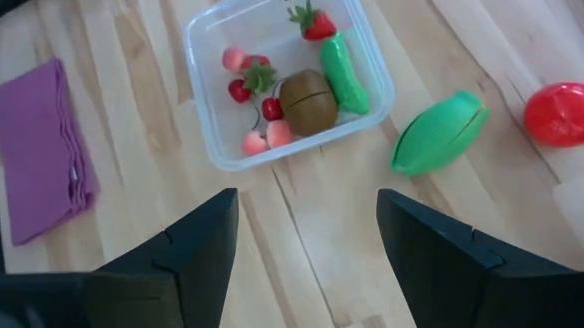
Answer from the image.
Operator: If a detector's box for the glossy red strawberry seen at column 317, row 26 landed squarely on the red ball seen at column 565, row 109, is the box displaced to the left or right of where it belongs?
Robot: Right.
Operator: In the camera image, which one lacks the other on its right side: the red ball seen at column 565, row 109 or the glossy red strawberry seen at column 317, row 26?
Robot: The red ball.
Operator: If this picture were rotated 90 degrees clockwise, which of the glossy red strawberry seen at column 317, row 26 or the red ball seen at column 565, row 109 would be further left?
Robot: The red ball.
